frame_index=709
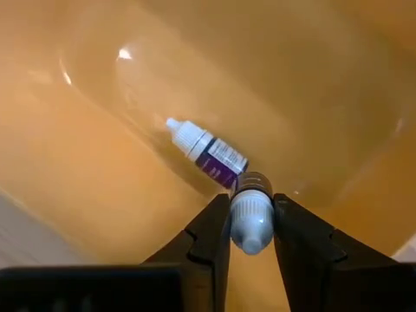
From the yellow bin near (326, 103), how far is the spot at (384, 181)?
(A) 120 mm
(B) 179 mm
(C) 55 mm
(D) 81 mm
C
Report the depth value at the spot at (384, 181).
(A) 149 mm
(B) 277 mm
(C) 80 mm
A
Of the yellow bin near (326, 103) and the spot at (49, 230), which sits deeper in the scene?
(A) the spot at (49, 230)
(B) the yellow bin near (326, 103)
A
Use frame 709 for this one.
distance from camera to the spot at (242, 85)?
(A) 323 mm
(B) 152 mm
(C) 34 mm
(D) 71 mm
B
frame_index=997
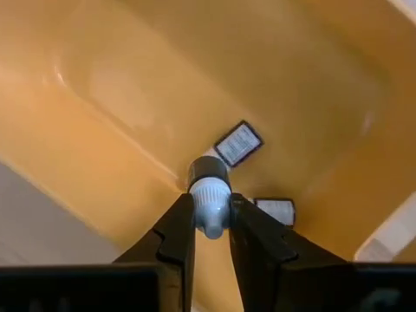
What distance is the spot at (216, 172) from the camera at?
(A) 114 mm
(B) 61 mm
A
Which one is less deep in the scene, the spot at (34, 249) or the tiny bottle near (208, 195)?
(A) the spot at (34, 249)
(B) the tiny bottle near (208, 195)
B
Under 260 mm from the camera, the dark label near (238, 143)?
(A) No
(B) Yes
B
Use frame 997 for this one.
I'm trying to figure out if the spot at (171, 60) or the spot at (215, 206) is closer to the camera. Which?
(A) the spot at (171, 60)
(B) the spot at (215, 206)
B
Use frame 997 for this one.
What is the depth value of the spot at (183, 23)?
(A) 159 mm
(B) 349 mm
A
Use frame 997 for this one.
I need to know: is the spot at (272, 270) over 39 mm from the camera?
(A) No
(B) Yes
B
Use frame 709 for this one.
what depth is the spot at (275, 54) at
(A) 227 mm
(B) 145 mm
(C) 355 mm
B
